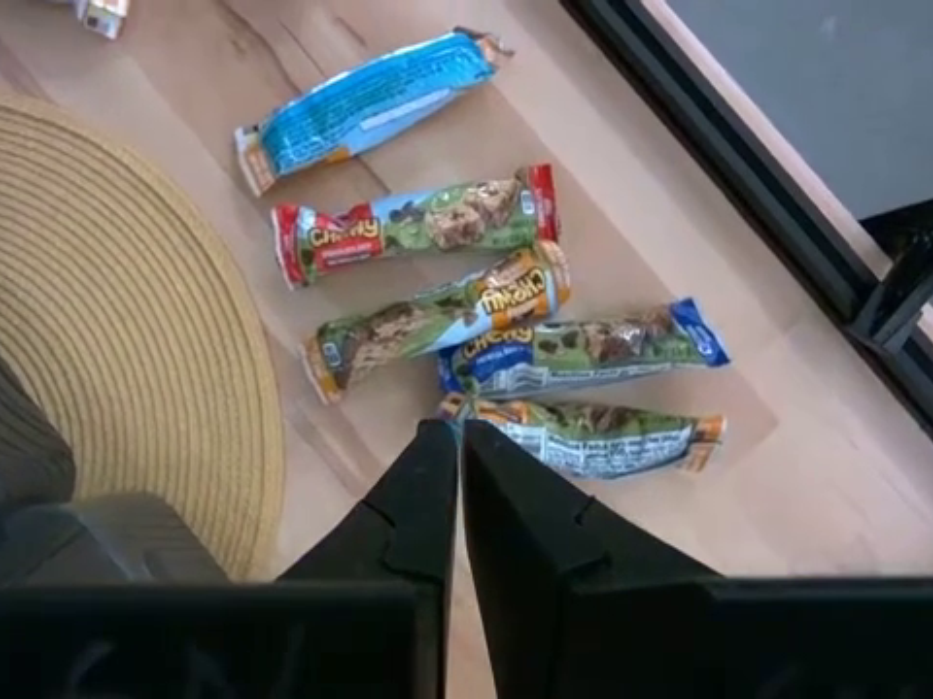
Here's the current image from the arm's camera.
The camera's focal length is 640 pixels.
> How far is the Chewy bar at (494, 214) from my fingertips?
20.5 cm
